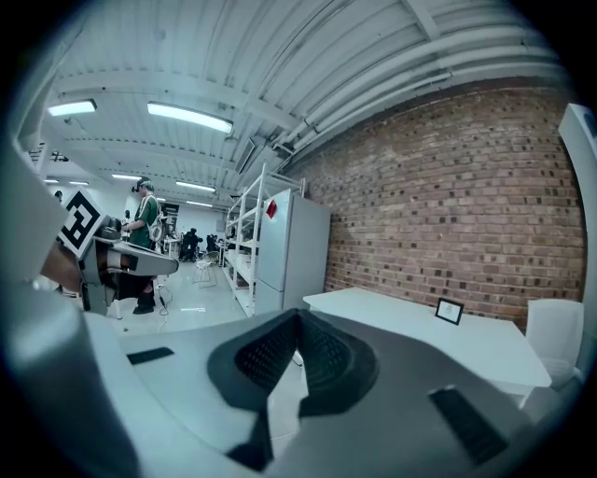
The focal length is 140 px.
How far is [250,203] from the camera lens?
2.83 metres

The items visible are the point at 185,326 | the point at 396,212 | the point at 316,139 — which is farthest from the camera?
the point at 316,139

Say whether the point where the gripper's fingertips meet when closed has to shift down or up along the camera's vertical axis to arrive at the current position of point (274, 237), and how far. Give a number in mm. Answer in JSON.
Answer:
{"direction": "up", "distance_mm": 103}

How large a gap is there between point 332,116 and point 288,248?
1.58 m

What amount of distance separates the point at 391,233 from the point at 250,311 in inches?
66.28

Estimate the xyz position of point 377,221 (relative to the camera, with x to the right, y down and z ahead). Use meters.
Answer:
(0.675, -0.186, 1.120)

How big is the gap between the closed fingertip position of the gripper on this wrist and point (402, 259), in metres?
1.14

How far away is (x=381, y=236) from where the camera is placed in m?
1.08

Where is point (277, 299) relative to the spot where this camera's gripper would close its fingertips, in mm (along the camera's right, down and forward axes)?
(-174, 414, 1015)

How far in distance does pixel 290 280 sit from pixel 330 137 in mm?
1941

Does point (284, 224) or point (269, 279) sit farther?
point (269, 279)

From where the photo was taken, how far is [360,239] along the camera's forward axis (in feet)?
4.07

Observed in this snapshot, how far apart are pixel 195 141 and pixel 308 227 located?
10.300 feet

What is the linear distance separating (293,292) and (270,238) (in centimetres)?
53.4

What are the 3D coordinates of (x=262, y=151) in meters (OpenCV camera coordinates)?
(-0.637, -1.590, 2.155)

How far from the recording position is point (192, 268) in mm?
3633

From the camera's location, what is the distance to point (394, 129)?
38.52 inches

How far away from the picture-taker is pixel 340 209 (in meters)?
1.46

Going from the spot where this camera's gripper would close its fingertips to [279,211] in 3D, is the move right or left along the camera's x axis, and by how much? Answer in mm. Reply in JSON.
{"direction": "left", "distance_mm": 169}

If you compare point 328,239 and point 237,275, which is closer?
point 328,239

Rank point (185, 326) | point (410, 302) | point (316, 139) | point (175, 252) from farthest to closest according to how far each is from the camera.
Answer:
point (175, 252), point (316, 139), point (185, 326), point (410, 302)

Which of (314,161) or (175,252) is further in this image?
(175,252)

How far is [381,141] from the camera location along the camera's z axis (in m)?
1.10

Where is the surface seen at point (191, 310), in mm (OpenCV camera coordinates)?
(-1564, 978, 1642)

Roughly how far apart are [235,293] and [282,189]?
1.84m

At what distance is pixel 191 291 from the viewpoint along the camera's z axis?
87.48 inches

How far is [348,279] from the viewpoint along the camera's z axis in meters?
1.30
